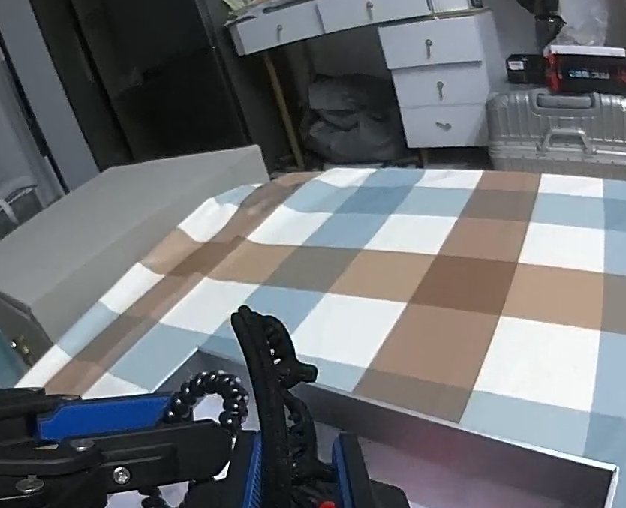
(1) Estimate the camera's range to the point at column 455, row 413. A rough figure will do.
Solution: 0.21 metres
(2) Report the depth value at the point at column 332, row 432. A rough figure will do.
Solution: 0.17 metres
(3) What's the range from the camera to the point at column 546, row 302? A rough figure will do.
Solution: 0.27 metres
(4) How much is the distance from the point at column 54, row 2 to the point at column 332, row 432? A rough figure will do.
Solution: 2.90 metres
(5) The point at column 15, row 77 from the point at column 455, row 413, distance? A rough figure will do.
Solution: 3.45 metres
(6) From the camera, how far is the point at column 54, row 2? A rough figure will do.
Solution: 2.10 metres
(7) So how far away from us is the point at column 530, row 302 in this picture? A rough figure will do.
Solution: 0.27 metres
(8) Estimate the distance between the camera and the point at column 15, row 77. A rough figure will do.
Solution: 2.57 metres
